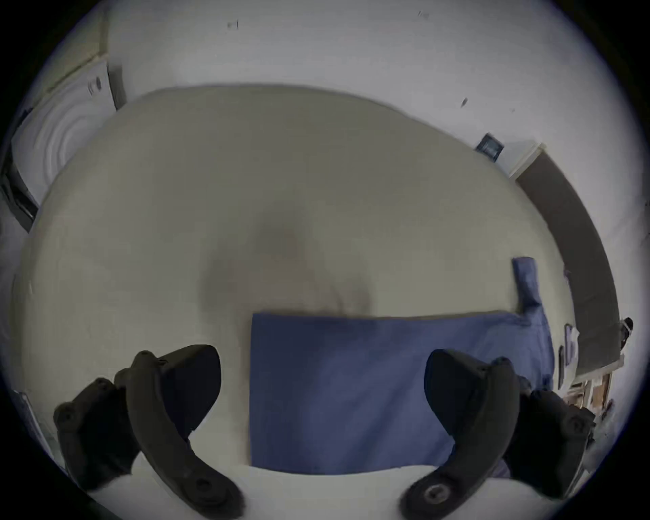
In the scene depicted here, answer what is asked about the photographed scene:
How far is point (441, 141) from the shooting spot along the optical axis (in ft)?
1.611

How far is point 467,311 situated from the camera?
203 millimetres

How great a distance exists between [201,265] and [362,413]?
0.197m

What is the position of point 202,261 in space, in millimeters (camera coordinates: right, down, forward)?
(-115, 1, 157)

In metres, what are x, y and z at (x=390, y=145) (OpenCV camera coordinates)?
(0.135, -0.241, 0.343)

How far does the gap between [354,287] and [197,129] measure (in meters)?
0.373

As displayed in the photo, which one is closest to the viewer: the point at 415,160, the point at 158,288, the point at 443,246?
the point at 158,288

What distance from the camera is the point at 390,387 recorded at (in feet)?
0.478

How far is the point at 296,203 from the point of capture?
8.30 inches

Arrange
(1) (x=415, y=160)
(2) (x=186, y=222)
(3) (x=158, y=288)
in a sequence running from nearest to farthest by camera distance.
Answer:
(3) (x=158, y=288), (2) (x=186, y=222), (1) (x=415, y=160)

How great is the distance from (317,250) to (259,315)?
0.272ft

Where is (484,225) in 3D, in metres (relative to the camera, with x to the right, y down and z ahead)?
(0.334, -0.075, 0.311)

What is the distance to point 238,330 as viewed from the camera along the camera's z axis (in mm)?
141

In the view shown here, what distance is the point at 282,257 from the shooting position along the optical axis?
178 mm

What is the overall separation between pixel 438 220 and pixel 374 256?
15.2 centimetres

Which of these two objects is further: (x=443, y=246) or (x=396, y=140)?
(x=396, y=140)

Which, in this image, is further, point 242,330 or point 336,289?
point 336,289

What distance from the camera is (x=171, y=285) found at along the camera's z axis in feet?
0.458

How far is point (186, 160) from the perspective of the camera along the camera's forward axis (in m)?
0.205

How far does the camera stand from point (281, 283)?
0.167 meters

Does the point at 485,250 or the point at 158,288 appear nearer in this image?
the point at 158,288

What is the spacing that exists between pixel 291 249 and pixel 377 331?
112 mm

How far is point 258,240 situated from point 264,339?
0.305 feet
